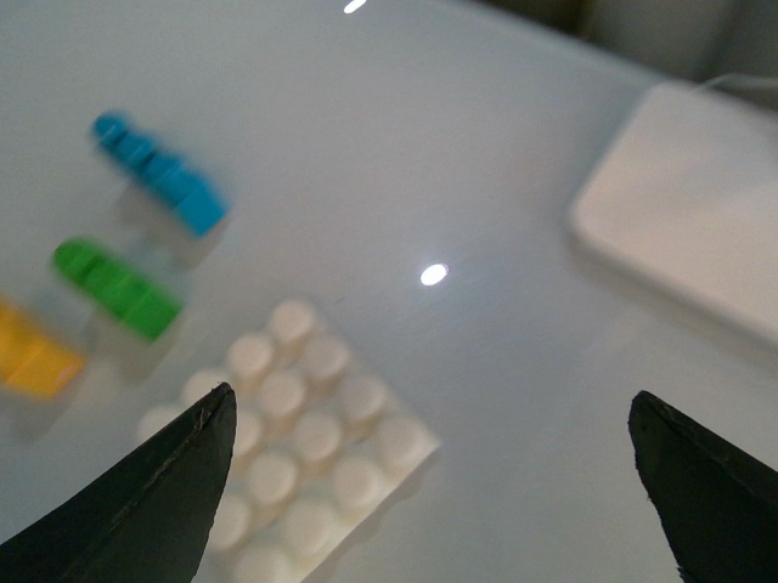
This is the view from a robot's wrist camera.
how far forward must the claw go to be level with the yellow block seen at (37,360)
about 16 centimeters
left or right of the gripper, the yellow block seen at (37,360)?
left
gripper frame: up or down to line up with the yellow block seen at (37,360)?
down
